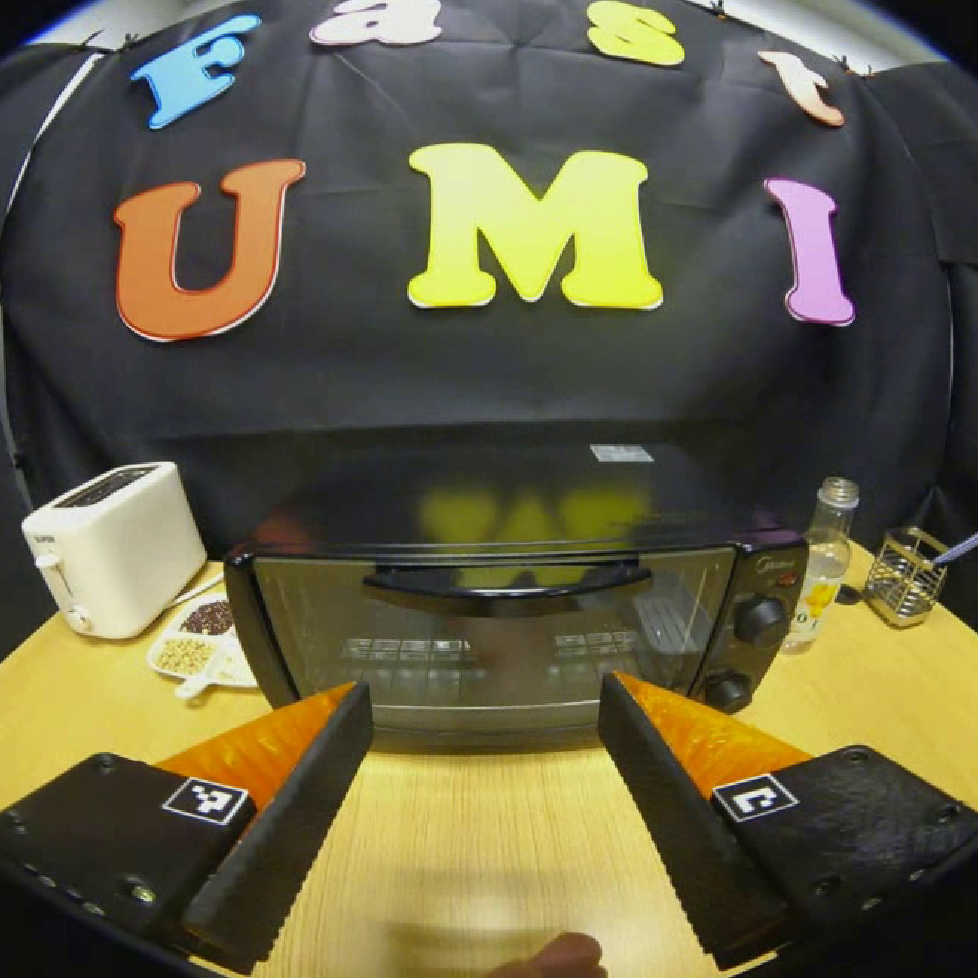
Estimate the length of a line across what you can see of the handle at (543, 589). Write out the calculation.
Real size ≈ 13.3 cm
Opposite edges: (366, 595), (648, 587)
Apparent size = √((648 - 366)² + (595 - 587)²) = 282 px
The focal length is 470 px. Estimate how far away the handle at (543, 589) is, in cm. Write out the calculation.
Depth = focal length × real size / apparent size = 470 × 13.3 / 282 = 22.2 cm
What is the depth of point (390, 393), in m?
0.548
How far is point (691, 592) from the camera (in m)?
0.225
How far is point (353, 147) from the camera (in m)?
0.459
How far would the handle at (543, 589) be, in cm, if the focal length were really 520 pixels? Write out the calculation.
Depth = focal length × real size / apparent size = 520 × 13.3 / 282 = 24.5 cm
